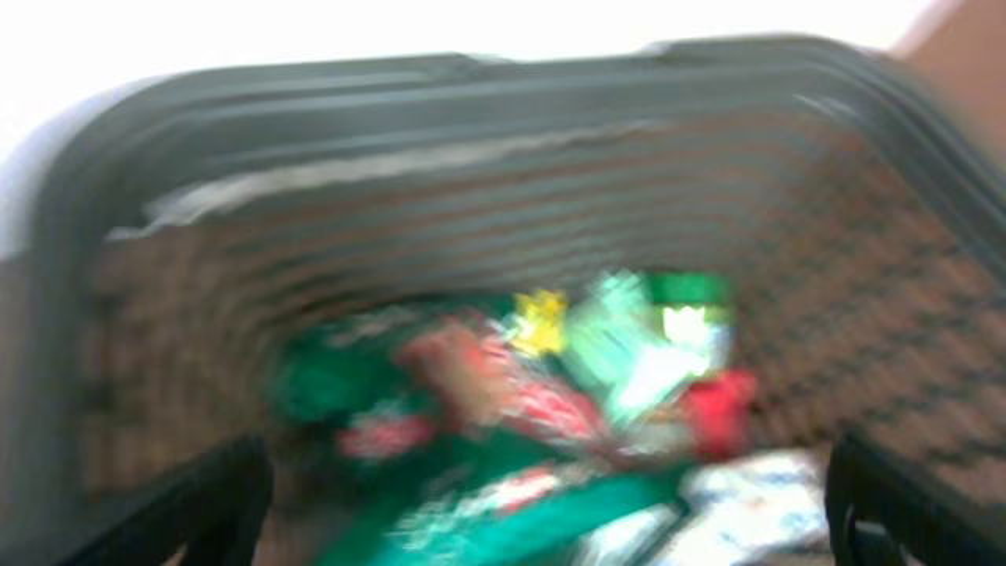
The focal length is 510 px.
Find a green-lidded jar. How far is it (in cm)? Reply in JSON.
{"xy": [689, 296], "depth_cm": 41.5}
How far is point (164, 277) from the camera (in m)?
0.194
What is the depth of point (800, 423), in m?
0.387
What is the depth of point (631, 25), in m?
0.500
